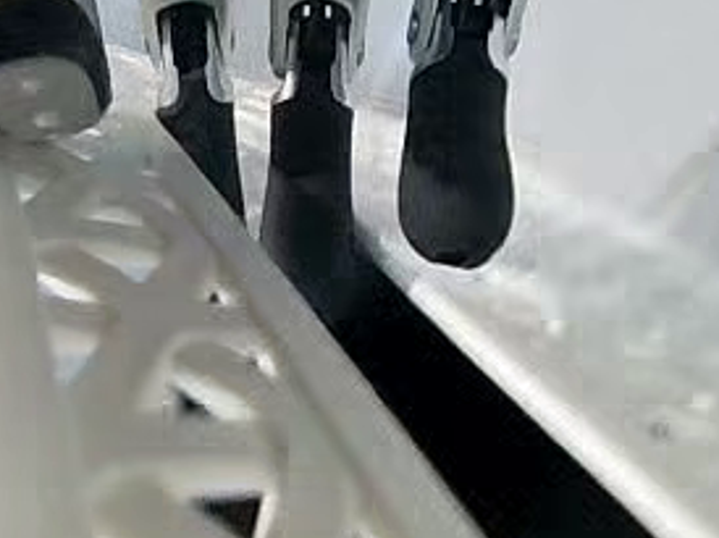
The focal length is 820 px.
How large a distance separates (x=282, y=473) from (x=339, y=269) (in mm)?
59

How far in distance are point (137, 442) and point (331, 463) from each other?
1.4cm

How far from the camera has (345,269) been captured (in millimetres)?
116

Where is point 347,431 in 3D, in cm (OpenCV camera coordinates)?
(-0.1, 1.2, 6.3)

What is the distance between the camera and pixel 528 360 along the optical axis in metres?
0.118

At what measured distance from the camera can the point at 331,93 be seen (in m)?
0.149

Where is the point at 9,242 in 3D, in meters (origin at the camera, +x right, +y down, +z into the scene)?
(-0.029, -0.002, 0.065)

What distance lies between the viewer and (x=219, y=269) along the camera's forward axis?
0.077 meters

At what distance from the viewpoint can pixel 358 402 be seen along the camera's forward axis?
6.6 cm

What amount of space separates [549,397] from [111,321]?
62 mm

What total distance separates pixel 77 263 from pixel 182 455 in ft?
0.077

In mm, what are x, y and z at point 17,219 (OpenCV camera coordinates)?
(-30, -4, 69)

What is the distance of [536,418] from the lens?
0.100 metres

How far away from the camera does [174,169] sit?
9.3 cm

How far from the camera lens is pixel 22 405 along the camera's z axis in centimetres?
5.2

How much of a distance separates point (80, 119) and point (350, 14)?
78 mm

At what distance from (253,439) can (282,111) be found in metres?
0.094

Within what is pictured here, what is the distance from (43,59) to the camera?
0.265ft
